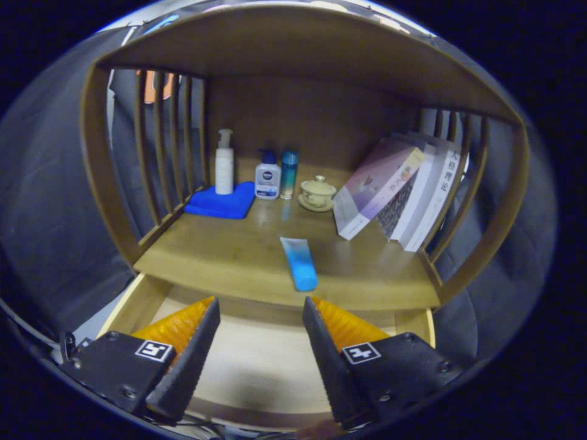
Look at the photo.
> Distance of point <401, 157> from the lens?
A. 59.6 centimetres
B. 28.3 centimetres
B
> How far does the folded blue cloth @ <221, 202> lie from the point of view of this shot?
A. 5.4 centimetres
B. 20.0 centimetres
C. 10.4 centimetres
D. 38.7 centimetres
D
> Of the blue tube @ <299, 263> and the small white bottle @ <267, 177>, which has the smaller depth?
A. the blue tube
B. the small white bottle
A
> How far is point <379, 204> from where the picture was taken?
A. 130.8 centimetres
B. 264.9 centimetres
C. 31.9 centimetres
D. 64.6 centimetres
C
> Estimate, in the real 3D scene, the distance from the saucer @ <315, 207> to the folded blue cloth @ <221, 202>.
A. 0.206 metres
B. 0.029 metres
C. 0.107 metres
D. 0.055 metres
A
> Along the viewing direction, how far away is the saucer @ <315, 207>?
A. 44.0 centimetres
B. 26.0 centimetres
A
